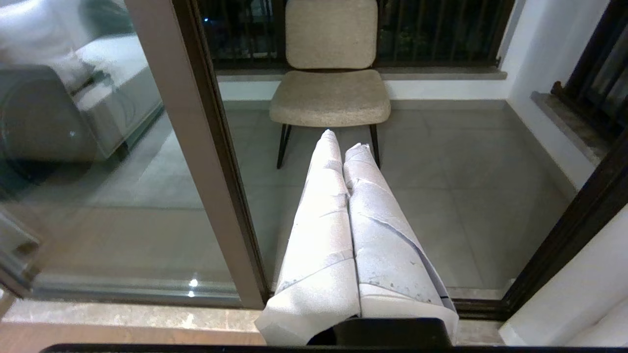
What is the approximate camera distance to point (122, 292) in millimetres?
1219

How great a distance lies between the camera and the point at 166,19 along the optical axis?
0.508 m

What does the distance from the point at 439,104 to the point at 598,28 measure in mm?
904

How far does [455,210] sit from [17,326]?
189.7 cm

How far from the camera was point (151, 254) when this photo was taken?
1.050 metres

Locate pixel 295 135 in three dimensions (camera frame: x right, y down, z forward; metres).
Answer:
(-0.130, -0.317, 2.051)

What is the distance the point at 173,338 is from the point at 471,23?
2301mm

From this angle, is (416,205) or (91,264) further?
(416,205)

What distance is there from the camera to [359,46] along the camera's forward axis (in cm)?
186.0

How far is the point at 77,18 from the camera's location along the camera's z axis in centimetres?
54.2

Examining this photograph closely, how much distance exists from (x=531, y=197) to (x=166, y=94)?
67.05 inches

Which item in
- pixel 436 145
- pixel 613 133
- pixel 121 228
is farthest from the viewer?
pixel 436 145

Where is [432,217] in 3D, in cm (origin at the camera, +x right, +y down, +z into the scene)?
(56.8, 15.7, 155.0)

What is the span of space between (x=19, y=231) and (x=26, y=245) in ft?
0.291

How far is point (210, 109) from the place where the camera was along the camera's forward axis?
645mm

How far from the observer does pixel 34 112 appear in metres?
0.690

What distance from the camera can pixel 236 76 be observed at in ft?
7.189

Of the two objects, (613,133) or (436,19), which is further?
(436,19)

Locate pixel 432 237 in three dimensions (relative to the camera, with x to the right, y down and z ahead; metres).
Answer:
(0.540, 0.239, 1.474)

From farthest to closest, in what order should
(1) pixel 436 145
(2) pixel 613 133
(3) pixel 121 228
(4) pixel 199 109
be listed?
(1) pixel 436 145, (2) pixel 613 133, (3) pixel 121 228, (4) pixel 199 109

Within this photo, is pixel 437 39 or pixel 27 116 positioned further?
pixel 437 39

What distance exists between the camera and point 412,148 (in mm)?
1917

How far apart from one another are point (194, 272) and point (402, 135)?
1.447 meters
